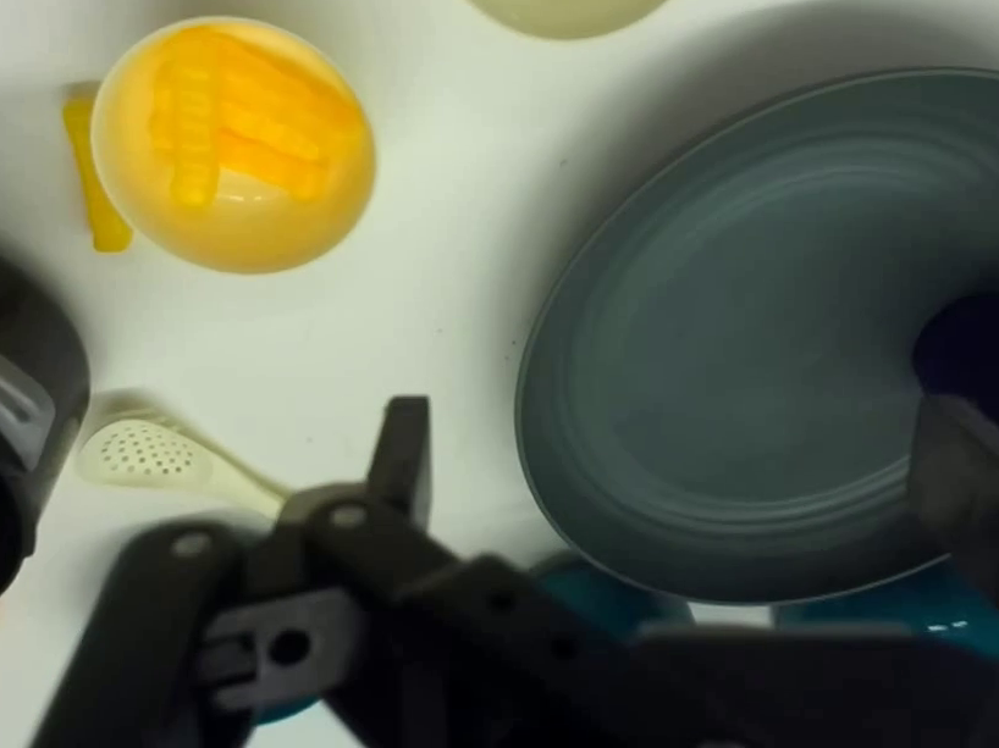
width of the yellow bowl at pixel (249, 212)?
Answer:
Edge to edge, the yellow bowl at pixel (249, 212) spans 8.1 cm.
I'd like the distance from the camera to the yellow bowl at pixel (249, 212).
Answer:
The image puts the yellow bowl at pixel (249, 212) at a depth of 29.3 cm.
